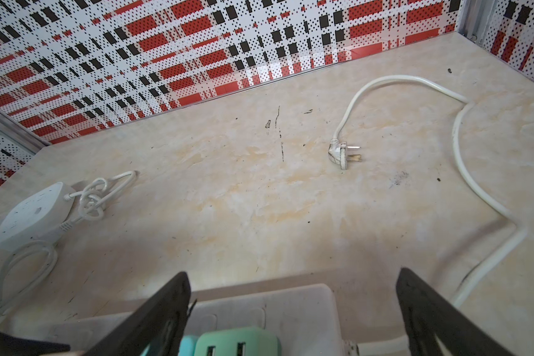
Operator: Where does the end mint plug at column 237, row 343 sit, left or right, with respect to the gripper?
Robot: left
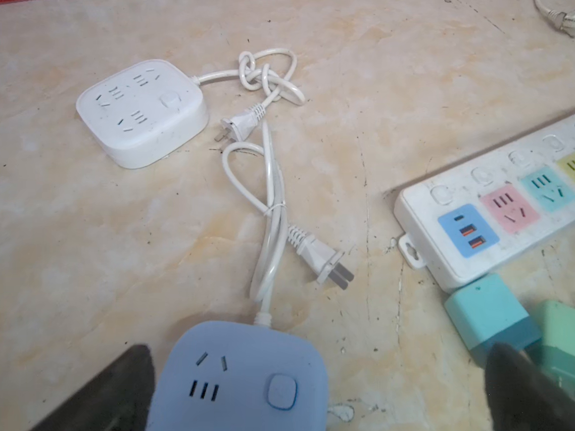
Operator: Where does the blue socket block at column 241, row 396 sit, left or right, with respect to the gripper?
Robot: left
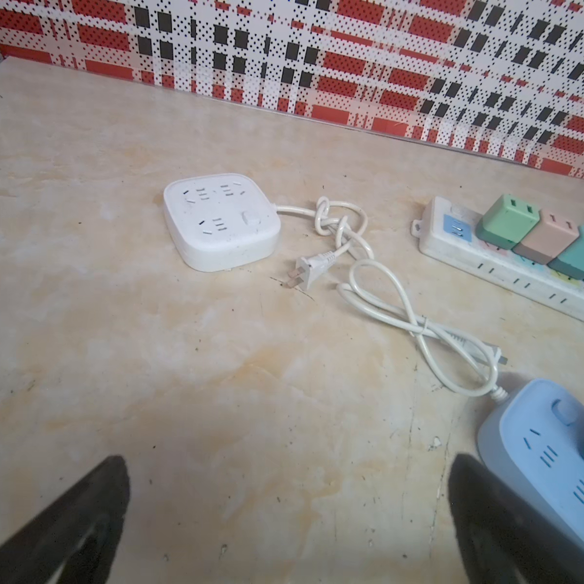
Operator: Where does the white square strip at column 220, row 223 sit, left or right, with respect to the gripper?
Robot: left
